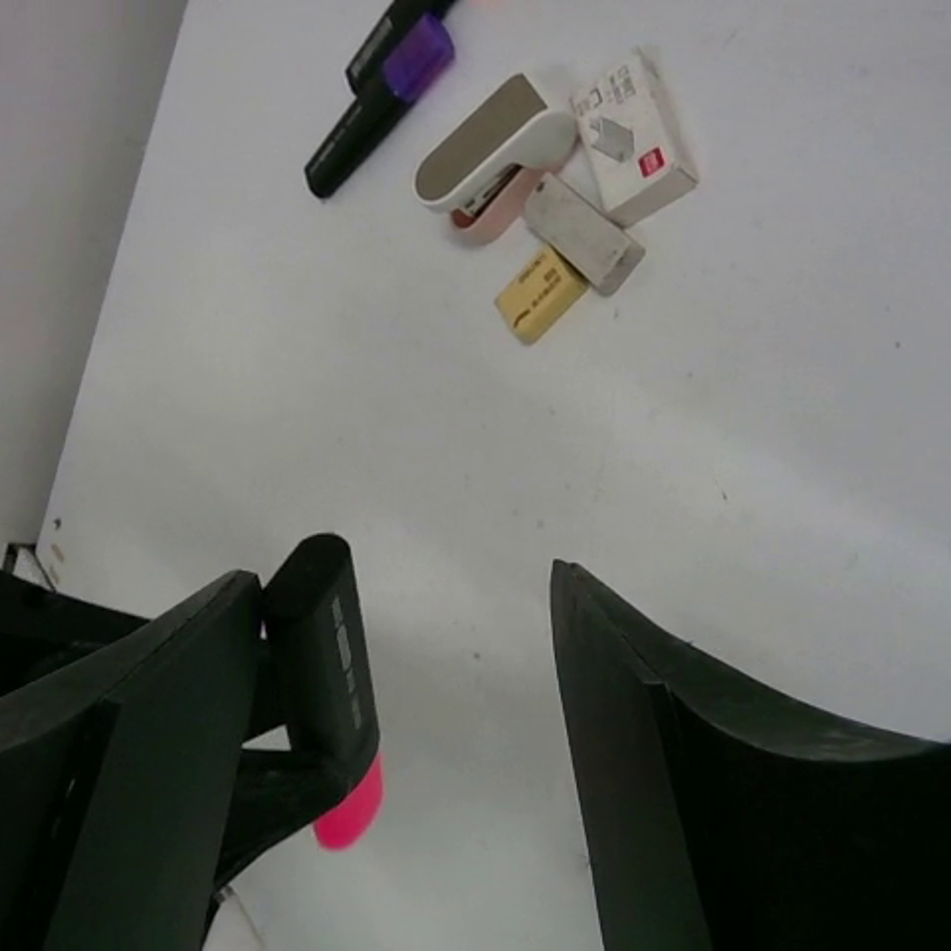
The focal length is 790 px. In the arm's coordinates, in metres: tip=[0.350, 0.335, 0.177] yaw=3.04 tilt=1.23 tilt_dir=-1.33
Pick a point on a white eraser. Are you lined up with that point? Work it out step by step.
White eraser: at (559, 216)
Where the gripper would land if it went straight down: (733, 606)
Gap right in the image ≈ -0.044 m
Gap up in the image ≈ 0.148 m
Image right, in the arm's axes = (cos(yaw), sin(yaw)) = (cos(3.04), sin(3.04)) = (-0.995, 0.101)
Image up, in the arm's axes = (-sin(yaw), cos(yaw)) = (-0.101, -0.995)
Move = gap right · image right + gap up · image up = -0.044 · (-0.995, 0.101) + 0.148 · (-0.101, -0.995) = (0.029, -0.152) m
Goal = tip + move = (0.350, 0.335) + (0.029, -0.152) = (0.379, 0.183) m
Length of the move = √(0.029² + (-0.152)²) = 0.155 m
Lined up (within 0.02 m)? 0.155 ≥ 0.02, so no
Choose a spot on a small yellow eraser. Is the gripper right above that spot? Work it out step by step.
Small yellow eraser: at (545, 286)
Where the gripper would land if it went straight down: (733, 606)
Gap right in the image ≈ -0.053 m
Gap up in the image ≈ 0.123 m
Image right, in the arm's axes = (cos(yaw), sin(yaw)) = (cos(3.04), sin(3.04)) = (-0.995, 0.101)
Image up, in the arm's axes = (-sin(yaw), cos(yaw)) = (-0.101, -0.995)
Move = gap right · image right + gap up · image up = -0.053 · (-0.995, 0.101) + 0.123 · (-0.101, -0.995) = (0.040, -0.128) m
Goal = tip + move = (0.350, 0.335) + (0.040, -0.128) = (0.390, 0.207) m
Length of the move = √(0.040² + (-0.128)²) = 0.134 m
Lined up (within 0.02 m)? 0.134 ≥ 0.02, so no
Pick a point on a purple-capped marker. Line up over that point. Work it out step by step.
Purple-capped marker: at (422, 54)
Where the gripper would land if it went straight down: (733, 606)
Gap right in the image ≈ -0.106 m
Gap up in the image ≈ 0.253 m
Image right, in the arm's axes = (cos(yaw), sin(yaw)) = (cos(3.04), sin(3.04)) = (-0.995, 0.101)
Image up, in the arm's axes = (-sin(yaw), cos(yaw)) = (-0.101, -0.995)
Move = gap right · image right + gap up · image up = -0.106 · (-0.995, 0.101) + 0.253 · (-0.101, -0.995) = (0.080, -0.262) m
Goal = tip + move = (0.350, 0.335) + (0.080, -0.262) = (0.430, 0.073) m
Length of the move = √(0.080² + (-0.262)²) = 0.274 m
Lined up before moving (within 0.02 m)? 0.274 ≥ 0.02, so no
